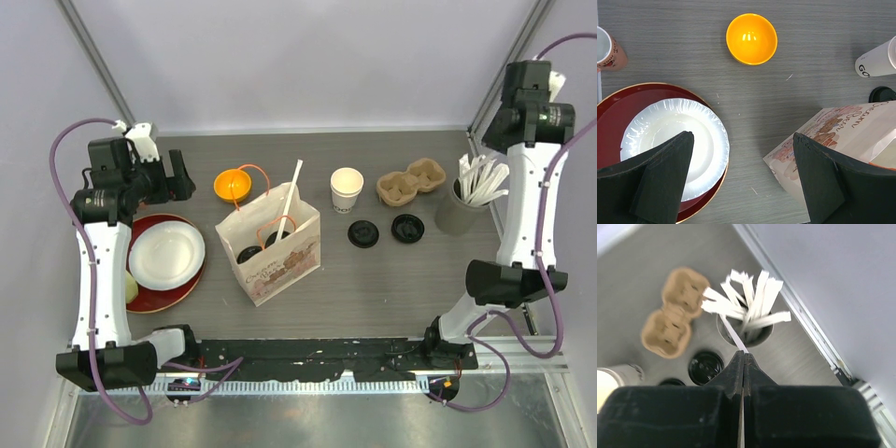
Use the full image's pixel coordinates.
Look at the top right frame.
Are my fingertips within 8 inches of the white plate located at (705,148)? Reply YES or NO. NO
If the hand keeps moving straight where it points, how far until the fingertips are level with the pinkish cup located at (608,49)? Looks like 8.8 inches.
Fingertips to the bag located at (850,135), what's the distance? 7.5 inches from the fingertips.
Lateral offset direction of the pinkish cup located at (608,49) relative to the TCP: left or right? Left, that's it.
